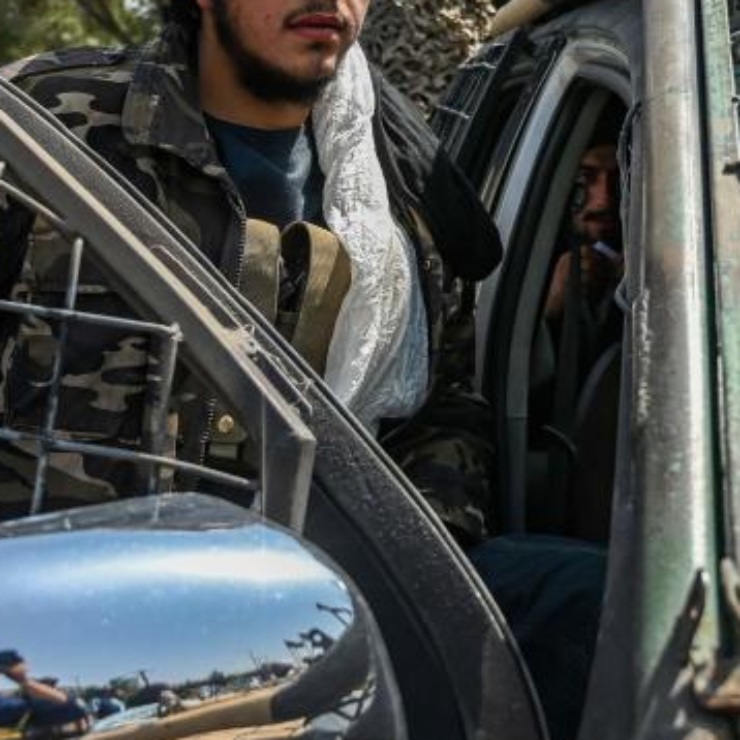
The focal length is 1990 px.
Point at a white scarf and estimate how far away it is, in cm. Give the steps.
Location: (375, 257)
Opposite edges: (350, 46), (387, 418)
Size in the image = √((387 − 350)² + (418 − 46)²) = 374 px
Real size ≈ 32.7 cm
Distance from the camera = focal length × real size / size in the image = 1990 × 32.7 / 374 = 174.0 cm
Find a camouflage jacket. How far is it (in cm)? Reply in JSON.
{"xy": [91, 360], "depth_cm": 156.2}
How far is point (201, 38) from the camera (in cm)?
185.1
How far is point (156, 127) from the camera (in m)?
1.68
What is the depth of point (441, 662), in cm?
122.4
